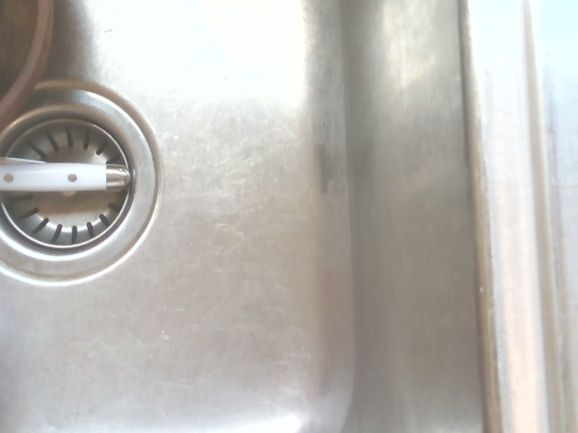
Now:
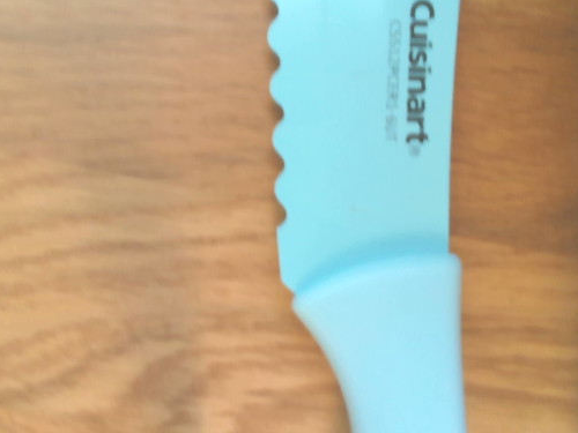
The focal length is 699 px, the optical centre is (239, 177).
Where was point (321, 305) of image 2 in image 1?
out of view
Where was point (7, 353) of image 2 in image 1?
out of view
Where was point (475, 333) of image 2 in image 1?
out of view
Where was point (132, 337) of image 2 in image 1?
out of view
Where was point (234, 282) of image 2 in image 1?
out of view
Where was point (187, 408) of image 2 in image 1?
out of view
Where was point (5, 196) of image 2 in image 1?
out of view
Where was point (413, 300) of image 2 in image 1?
out of view
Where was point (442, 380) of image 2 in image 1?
out of view
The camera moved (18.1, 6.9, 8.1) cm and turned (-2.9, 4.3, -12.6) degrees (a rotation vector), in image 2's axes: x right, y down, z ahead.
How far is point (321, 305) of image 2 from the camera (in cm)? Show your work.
Match in image 1: out of view, so can't triangulate
Depth ≈ 13.5 cm
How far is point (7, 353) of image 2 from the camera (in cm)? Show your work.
Match in image 1: out of view, so can't triangulate
Depth ≈ 13.9 cm
